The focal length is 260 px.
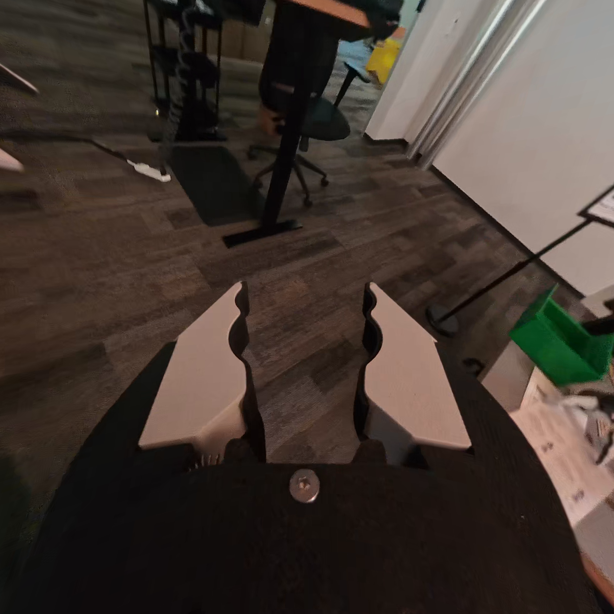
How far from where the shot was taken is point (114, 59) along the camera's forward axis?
222.4 cm

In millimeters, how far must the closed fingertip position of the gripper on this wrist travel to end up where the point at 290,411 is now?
1108

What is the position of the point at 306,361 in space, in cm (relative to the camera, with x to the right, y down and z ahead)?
(-0.1, 27.5, 130.6)

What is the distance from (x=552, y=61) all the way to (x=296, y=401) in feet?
11.397

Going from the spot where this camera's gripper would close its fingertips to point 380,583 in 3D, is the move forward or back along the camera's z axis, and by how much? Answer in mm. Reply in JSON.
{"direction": "back", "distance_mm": 114}

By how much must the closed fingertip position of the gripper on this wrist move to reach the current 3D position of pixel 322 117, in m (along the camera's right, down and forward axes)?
(0.101, -1.215, 1.517)

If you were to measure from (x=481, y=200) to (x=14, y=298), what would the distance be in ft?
12.786

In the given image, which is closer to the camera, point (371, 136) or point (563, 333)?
point (563, 333)

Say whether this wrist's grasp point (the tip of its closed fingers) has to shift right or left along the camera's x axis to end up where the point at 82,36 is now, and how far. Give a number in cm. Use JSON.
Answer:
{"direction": "left", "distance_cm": 195.5}

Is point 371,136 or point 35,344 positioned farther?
point 371,136

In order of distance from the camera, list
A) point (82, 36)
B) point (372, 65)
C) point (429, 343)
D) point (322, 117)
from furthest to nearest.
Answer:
point (372, 65), point (82, 36), point (322, 117), point (429, 343)

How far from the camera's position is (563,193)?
245.7 centimetres

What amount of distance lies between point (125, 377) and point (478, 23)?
3982mm

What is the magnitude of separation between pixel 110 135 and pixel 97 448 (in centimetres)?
237.4

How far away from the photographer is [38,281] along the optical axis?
1.094 m

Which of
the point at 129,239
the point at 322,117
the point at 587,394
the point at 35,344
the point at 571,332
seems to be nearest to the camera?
the point at 587,394

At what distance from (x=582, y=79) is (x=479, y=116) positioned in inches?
29.28

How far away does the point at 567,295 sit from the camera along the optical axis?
103.94 inches

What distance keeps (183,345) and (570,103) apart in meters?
3.609

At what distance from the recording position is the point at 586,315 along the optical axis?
2548 millimetres

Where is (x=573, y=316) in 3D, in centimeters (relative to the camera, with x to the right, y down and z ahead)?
(253.6, 9.0, 245.4)

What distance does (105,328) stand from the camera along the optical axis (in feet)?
3.541

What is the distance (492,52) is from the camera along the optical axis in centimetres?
233.1

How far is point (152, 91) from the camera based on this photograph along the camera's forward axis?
7.034 feet

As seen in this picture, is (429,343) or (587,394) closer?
(429,343)

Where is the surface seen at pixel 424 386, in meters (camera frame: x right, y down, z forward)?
(0.034, 0.023, 0.075)

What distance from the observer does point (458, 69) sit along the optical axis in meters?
2.547
